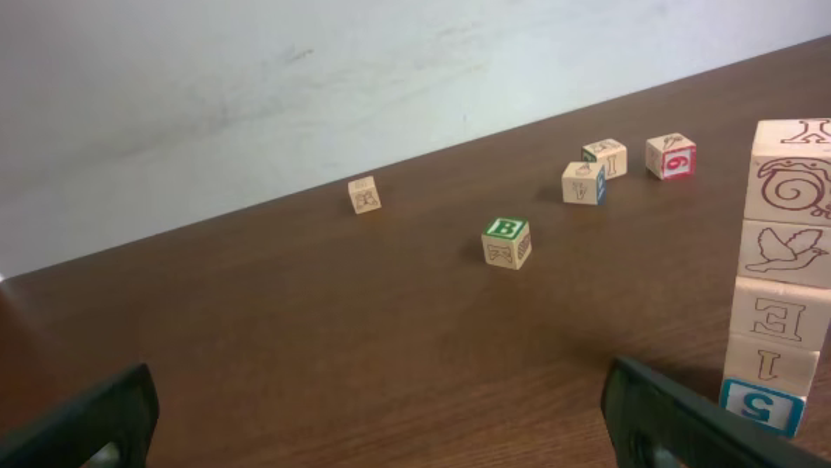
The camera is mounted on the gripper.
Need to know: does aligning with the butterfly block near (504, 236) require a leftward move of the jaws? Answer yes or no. no
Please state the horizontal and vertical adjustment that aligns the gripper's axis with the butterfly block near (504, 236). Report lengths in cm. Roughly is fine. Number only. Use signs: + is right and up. 10, -10
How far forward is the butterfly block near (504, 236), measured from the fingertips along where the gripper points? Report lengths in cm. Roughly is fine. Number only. 26
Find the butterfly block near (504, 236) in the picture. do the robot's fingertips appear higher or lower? lower
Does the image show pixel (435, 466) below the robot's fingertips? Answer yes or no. yes
